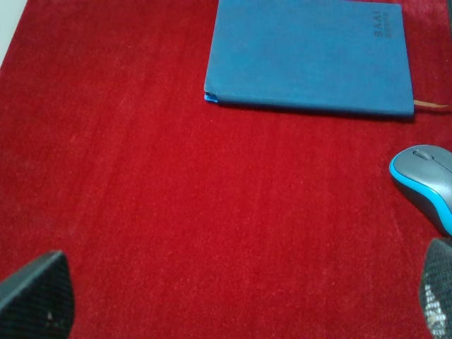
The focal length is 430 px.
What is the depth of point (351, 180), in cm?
40.3
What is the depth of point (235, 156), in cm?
41.7
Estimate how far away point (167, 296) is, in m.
0.347
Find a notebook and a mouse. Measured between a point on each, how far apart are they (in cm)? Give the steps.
Notebook: at (299, 54), depth ~ 46.4 cm
Mouse: at (421, 169), depth ~ 37.7 cm
Gap across the image ~ 15.3 cm
Depth gap = 46.4 - 37.7 = 8.7 cm
Straight-line distance = sqrt(gap across the image**2 + depth gap**2) = sqrt(15.3**2 + 8.7**2) = 17.6 cm
